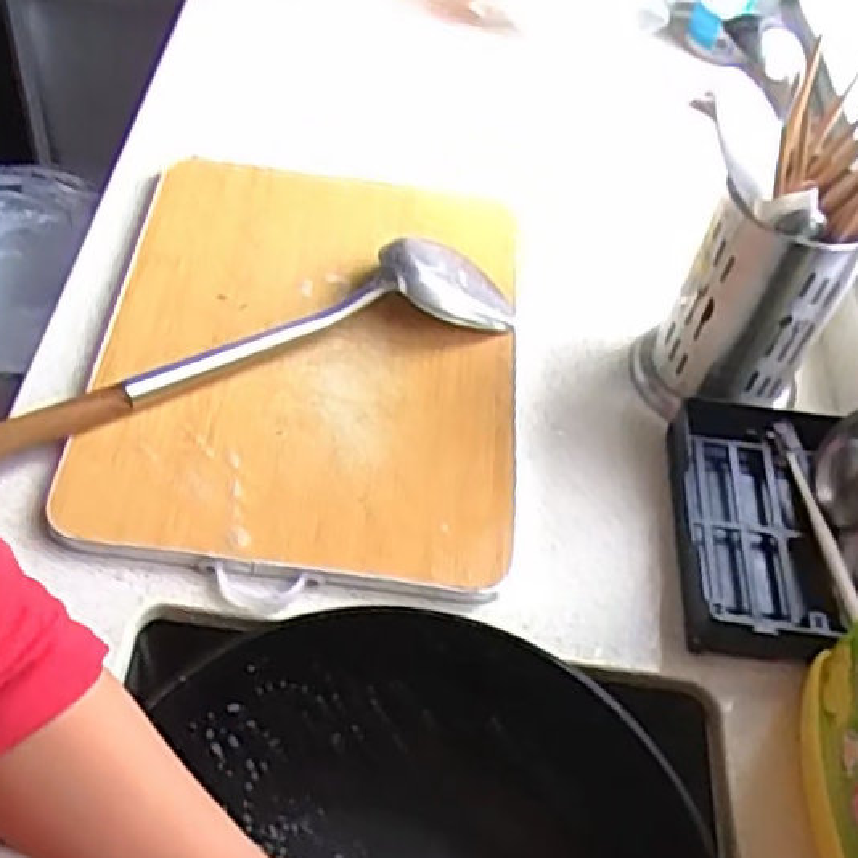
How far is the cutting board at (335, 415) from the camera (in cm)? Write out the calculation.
Endpoints: (45, 495), (515, 492)
Real span ~ 33.7 cm
Apparent span = sqrt((515 - 45)**2 + (495 - 492)**2) = 470 px
Focal length ~ 1020 px
Distance = focal length * real span / apparent span = 1020 * 33.7 / 470 = 73.1 cm
